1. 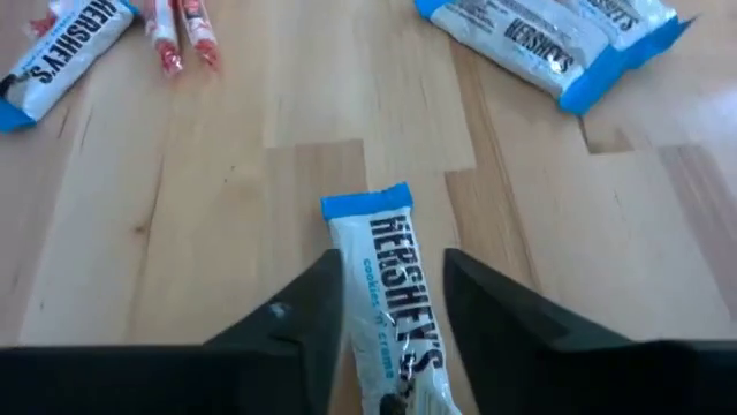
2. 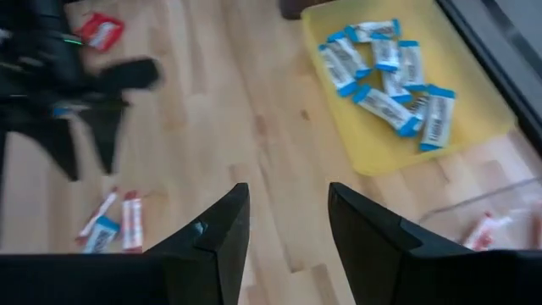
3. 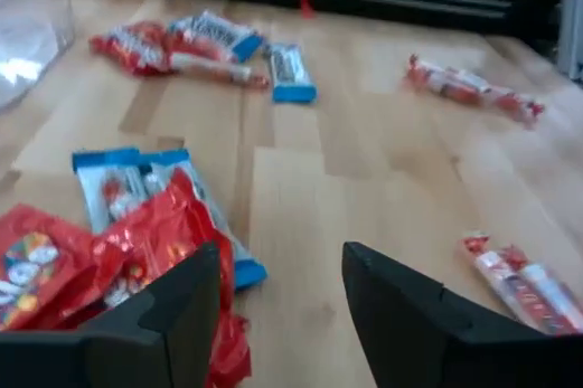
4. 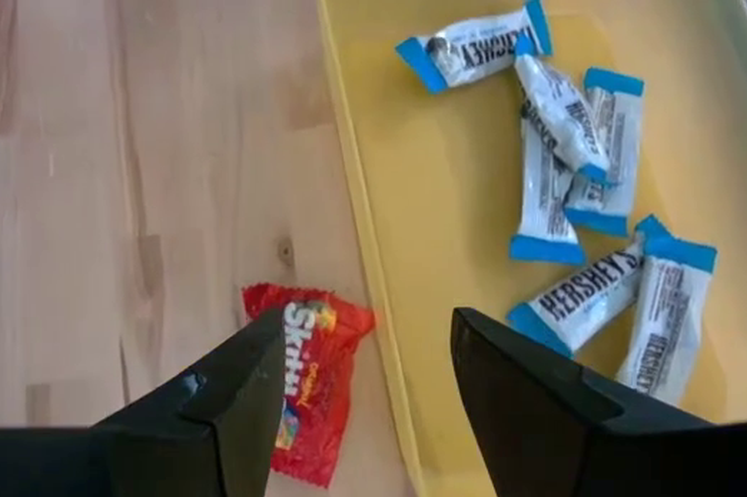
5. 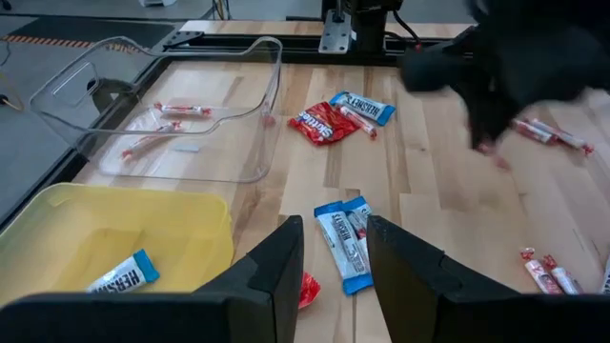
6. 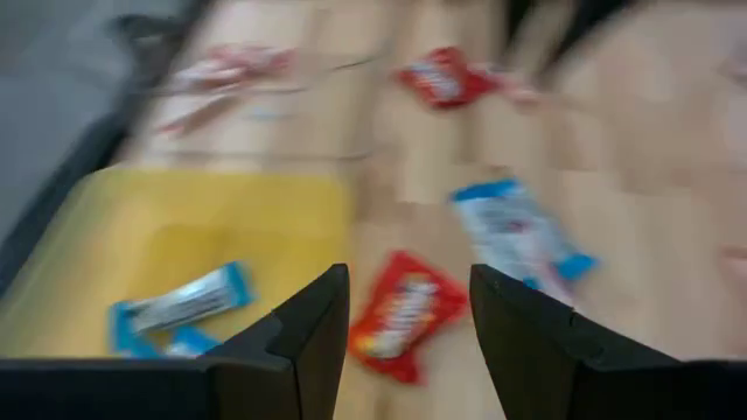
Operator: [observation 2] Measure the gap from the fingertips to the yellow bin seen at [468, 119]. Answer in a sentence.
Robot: The fingertips are 15.2 inches from the yellow bin seen at [468, 119].
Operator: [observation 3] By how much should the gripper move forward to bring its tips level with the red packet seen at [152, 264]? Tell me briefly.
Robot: Roughly 0.7 inches ahead of the tips.
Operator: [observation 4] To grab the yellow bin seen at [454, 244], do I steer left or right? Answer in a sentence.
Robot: That's right.
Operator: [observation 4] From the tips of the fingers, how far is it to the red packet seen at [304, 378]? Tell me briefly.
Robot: 4.2 inches in a straight line.
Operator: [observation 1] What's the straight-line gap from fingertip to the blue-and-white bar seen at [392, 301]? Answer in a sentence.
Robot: I estimate 0.7 inches.
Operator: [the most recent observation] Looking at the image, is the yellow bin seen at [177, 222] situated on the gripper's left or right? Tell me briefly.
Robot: Left, no doubt.
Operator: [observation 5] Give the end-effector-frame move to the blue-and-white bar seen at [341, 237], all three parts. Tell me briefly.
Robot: Approximately 0.9 inches right, 4.1 inches down and 6.5 inches forward.
